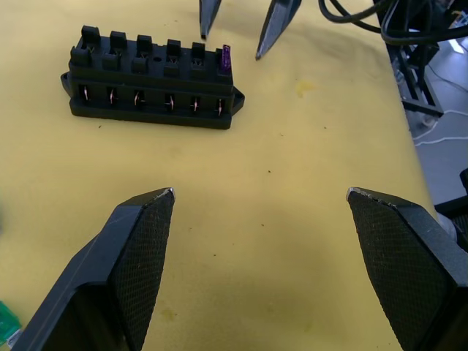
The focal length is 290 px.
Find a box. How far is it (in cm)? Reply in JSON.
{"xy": [151, 88], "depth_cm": 15.6}
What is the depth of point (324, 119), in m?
0.192
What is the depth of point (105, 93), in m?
0.155
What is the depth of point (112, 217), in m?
0.072
